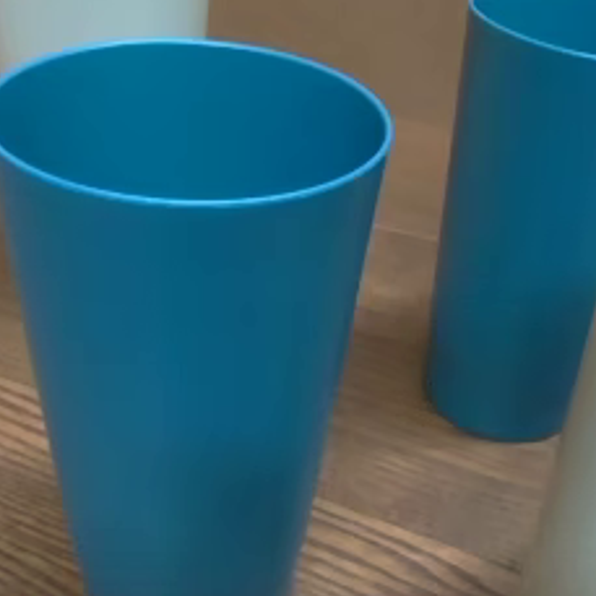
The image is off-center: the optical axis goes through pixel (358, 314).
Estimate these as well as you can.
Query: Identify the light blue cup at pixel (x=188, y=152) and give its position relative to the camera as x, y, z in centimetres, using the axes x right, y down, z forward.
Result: (-4.7, -4.6, 23.8)
